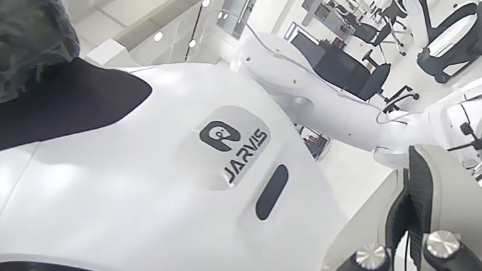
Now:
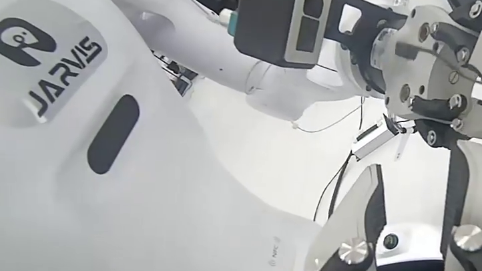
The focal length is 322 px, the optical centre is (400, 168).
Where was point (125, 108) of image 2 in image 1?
[280, 174]
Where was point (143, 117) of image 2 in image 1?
[290, 179]
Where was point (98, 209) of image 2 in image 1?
[260, 242]
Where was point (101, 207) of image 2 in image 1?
[261, 241]
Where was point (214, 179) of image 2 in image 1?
[335, 223]
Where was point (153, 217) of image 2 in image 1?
[292, 250]
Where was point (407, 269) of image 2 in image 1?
out of view
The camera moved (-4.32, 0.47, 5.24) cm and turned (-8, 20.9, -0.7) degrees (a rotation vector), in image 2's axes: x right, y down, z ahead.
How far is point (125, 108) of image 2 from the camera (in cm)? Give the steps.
In image 1: (280, 174)
Lens distortion: too large to triangulate
Estimated depth ≈ 23.0 cm
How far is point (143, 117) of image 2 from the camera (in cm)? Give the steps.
In image 1: (290, 179)
Lens distortion: too large to triangulate
Estimated depth ≈ 24.7 cm
